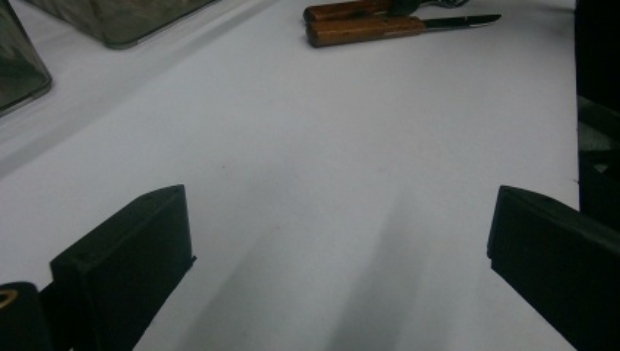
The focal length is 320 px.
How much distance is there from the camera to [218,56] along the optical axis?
193mm

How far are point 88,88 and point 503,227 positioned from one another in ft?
0.623

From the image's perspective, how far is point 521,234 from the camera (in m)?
0.069

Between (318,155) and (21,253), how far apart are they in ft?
0.395

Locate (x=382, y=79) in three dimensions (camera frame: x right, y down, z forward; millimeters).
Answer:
(47, -61, 203)

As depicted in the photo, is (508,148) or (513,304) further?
(508,148)

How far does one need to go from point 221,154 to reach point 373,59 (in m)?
0.129

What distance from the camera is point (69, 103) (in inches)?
6.03

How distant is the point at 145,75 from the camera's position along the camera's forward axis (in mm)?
173

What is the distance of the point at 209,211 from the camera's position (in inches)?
5.11

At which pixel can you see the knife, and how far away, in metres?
[366,29], 0.220 metres

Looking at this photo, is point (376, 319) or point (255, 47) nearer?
point (376, 319)

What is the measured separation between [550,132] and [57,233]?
0.858ft

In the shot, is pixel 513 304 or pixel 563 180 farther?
pixel 563 180

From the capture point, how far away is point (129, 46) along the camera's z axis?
18.4cm

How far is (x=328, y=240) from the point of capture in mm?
130

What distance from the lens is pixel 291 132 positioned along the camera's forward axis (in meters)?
0.163

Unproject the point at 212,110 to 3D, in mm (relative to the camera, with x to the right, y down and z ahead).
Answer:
(-50, -33, 164)
